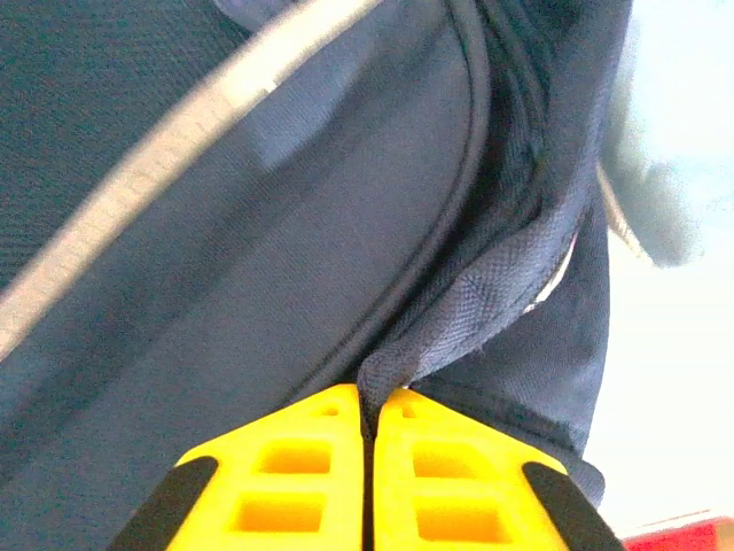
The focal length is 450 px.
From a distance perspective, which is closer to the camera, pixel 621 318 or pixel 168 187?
pixel 168 187

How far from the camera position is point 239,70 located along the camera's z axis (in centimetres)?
11.5

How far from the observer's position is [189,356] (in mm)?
129

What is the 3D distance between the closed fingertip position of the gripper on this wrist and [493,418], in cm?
4.1

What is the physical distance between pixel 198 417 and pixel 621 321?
0.469ft

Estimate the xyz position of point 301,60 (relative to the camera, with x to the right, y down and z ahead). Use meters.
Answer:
(-0.017, -0.055, 0.115)

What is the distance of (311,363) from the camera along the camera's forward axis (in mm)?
121

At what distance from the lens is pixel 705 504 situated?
152mm

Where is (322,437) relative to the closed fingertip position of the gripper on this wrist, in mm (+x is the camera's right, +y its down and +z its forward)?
(-8, -4, -24)

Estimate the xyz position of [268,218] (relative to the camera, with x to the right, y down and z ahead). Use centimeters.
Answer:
(-2.7, -1.5, 12.5)

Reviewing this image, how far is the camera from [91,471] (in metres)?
0.132

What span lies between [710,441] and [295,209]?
16.1 cm

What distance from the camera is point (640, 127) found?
0.131 m

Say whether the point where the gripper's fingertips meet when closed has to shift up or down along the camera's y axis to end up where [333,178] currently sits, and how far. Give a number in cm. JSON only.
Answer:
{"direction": "up", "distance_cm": 5.6}

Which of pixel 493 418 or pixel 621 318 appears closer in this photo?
pixel 493 418

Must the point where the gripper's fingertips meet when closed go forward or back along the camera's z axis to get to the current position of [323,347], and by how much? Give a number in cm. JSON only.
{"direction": "forward", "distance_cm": 2.6}

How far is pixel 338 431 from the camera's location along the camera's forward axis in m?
0.072

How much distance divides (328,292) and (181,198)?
1.86 inches

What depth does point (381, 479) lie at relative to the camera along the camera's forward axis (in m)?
0.061

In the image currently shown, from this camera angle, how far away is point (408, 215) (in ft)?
0.388

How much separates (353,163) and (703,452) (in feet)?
0.508

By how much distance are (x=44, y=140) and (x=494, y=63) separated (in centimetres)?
12.7

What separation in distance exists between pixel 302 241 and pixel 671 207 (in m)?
0.109

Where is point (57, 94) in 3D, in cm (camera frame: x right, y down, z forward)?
(-8.6, -5.0, 12.4)
